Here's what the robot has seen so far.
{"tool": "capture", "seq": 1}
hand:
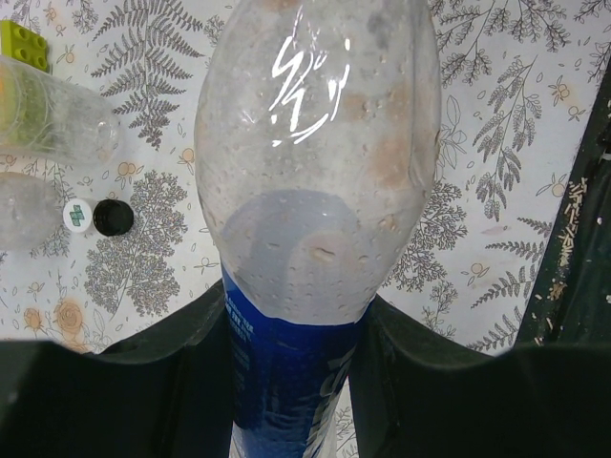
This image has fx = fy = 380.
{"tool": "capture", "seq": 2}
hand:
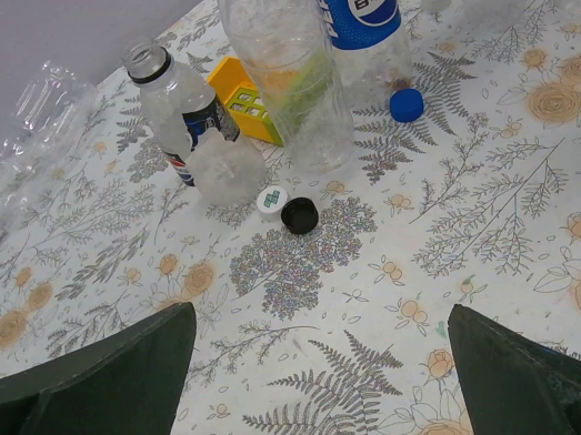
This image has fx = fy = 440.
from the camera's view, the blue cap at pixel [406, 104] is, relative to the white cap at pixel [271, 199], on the right.
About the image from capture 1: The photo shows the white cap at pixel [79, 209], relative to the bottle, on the left.
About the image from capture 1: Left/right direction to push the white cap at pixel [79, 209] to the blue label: right.
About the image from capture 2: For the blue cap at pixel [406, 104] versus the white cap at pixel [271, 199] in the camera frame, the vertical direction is up.
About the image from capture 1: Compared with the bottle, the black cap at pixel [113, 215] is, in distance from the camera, farther.
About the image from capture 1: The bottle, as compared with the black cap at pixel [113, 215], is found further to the right in the image.
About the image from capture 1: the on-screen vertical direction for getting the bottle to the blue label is down
